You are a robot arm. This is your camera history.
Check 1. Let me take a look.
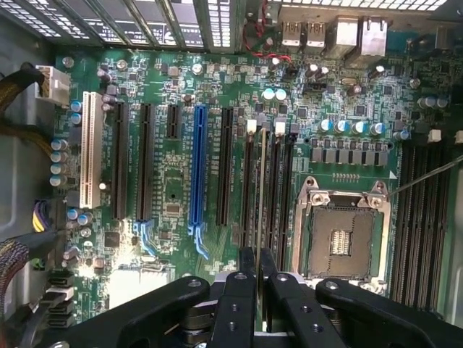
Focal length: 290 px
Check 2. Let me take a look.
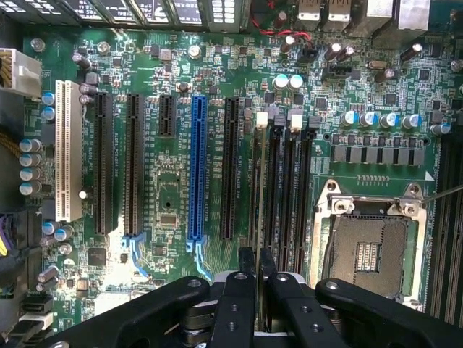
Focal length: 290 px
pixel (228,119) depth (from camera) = 17.8 cm
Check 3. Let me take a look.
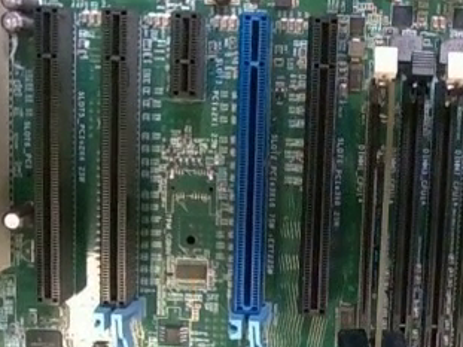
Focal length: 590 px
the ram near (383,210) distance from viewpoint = 16.4 cm
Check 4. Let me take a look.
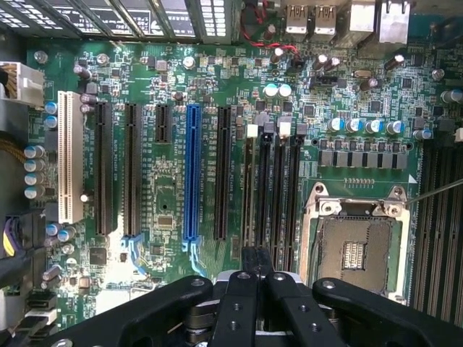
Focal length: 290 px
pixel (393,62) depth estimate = 18.2 cm
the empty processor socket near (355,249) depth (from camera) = 20.0 cm
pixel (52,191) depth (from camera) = 19.4 cm
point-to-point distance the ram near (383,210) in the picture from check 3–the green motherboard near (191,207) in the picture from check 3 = 6.0 cm
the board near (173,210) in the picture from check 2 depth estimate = 18.7 cm
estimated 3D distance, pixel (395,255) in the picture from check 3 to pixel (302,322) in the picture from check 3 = 3.7 cm
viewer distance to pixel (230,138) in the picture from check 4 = 19.1 cm
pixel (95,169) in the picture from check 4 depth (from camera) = 18.7 cm
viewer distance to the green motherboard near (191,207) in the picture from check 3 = 18.8 cm
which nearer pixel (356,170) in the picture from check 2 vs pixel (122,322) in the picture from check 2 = pixel (122,322) in the picture from check 2
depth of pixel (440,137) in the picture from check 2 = 18.5 cm
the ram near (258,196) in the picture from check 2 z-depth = 18.3 cm
